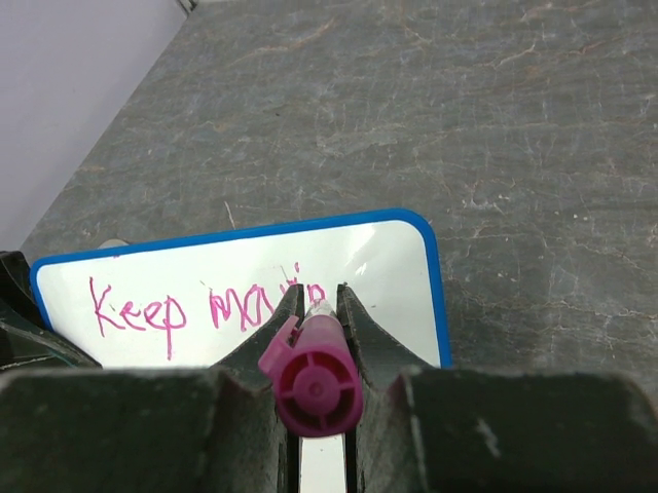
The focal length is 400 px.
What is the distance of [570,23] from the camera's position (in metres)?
0.409

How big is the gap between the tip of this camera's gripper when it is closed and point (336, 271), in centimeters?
8.0

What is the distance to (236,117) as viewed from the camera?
0.553 metres

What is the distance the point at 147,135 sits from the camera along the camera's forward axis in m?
0.622

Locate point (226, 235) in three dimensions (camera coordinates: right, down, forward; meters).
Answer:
(-0.061, -0.007, 0.245)

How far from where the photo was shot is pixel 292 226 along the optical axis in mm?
231

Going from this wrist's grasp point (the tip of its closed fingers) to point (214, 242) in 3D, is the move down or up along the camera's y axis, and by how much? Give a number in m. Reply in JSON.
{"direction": "up", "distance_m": 0.021}

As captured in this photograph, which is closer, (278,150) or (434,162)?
(434,162)

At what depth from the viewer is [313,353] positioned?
0.247ft

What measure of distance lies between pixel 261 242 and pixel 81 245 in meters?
0.446

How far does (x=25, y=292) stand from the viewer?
0.314 m

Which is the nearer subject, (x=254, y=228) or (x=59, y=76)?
(x=254, y=228)

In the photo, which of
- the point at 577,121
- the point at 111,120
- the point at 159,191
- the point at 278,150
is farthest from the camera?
the point at 111,120

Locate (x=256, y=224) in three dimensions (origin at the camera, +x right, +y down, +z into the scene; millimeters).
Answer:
(-80, -26, 453)

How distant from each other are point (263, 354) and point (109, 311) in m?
0.250

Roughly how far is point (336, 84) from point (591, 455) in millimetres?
521

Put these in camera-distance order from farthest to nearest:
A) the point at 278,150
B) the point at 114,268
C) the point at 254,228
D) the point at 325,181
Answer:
the point at 278,150, the point at 325,181, the point at 114,268, the point at 254,228

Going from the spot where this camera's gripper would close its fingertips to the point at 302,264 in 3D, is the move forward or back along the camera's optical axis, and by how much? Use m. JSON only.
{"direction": "forward", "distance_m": 0.085}

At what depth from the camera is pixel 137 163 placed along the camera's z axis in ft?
1.966

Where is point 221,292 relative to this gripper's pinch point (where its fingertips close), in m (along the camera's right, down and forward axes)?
(-0.065, 0.011, 0.108)

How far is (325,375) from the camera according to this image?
0.239 feet

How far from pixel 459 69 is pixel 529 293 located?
0.867 feet

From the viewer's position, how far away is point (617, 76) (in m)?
0.362

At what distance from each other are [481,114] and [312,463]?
35.0 cm

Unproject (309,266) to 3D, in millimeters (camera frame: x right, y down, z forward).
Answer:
(-10, 11, 233)

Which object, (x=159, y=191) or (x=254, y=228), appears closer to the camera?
(x=254, y=228)

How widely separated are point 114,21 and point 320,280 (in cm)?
74.9
